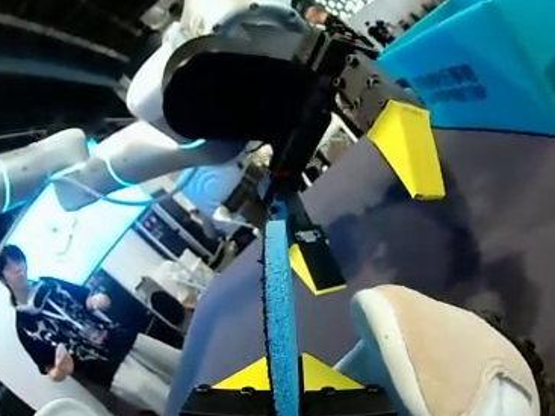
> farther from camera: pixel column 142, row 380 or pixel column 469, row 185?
pixel column 142, row 380
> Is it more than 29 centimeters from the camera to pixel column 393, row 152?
No
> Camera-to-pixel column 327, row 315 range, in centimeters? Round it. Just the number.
32
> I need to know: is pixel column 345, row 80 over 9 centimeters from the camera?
Yes
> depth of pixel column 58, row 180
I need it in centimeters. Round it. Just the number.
52
